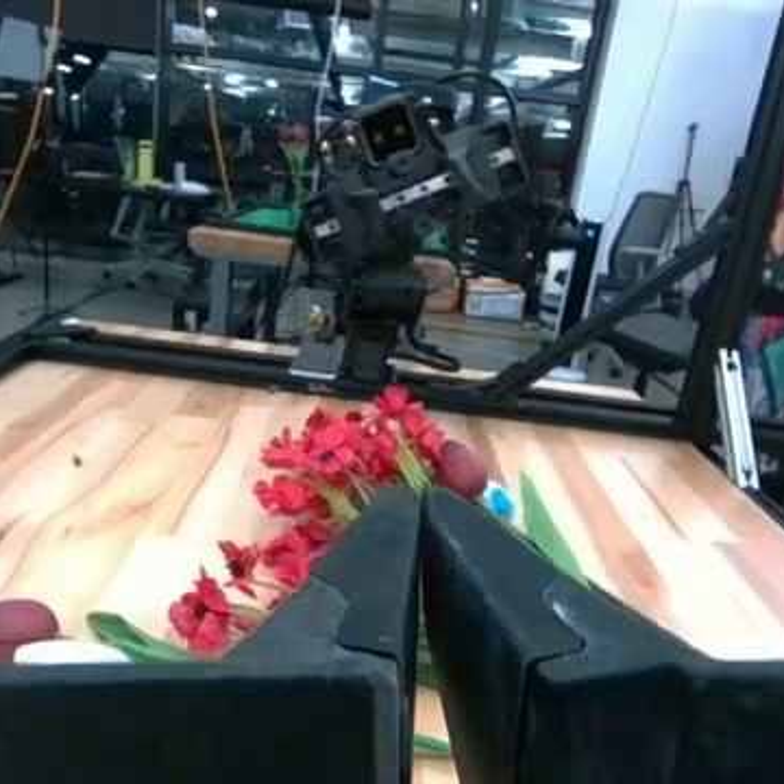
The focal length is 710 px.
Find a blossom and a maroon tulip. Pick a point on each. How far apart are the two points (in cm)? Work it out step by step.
Blossom: pixel (201, 613), depth ≈ 35.1 cm
Maroon tulip: pixel (3, 623), depth ≈ 32.1 cm
Gap across the image ≈ 8.5 cm
Depth gap = 35.1 - 32.1 = 3.0 cm
Distance = √(gap across the image² + depth gap²) = √(8.5² + 3.0²) = 9.0 cm
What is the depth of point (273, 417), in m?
0.689
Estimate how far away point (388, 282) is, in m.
0.718
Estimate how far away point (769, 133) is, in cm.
68.0
